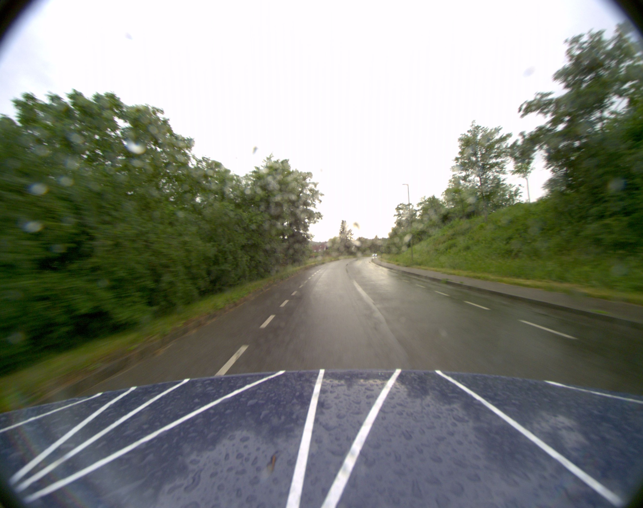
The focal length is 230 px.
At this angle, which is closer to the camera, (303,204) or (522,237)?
(522,237)

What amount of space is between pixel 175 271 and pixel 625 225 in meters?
13.8

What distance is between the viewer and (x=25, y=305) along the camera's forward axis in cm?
291

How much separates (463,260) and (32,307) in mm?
18474

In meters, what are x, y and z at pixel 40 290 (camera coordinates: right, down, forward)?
(-4.45, 0.53, 3.56)

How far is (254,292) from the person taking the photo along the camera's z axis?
923 cm

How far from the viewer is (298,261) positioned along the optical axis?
84.2 feet

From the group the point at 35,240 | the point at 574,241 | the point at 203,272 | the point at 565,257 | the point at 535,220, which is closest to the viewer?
the point at 35,240

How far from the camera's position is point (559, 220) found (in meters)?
11.7

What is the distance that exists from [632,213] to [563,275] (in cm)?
300

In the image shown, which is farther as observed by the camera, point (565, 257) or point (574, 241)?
point (565, 257)

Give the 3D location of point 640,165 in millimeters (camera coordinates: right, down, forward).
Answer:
(11648, -3321, 8265)

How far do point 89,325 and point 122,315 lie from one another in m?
0.82

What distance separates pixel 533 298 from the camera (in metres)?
6.92

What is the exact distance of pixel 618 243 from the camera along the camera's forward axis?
7459mm

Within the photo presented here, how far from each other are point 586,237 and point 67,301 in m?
14.9

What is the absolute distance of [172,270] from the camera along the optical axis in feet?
16.8

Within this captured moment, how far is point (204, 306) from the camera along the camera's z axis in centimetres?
666

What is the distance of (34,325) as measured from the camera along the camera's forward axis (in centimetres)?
320

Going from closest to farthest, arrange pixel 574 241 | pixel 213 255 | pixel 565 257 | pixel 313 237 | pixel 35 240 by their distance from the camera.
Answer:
pixel 35 240 < pixel 213 255 < pixel 574 241 < pixel 565 257 < pixel 313 237

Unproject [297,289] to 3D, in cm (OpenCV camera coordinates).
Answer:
(-121, 161, 1094)

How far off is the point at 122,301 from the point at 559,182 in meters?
16.0

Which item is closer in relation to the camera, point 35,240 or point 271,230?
point 35,240
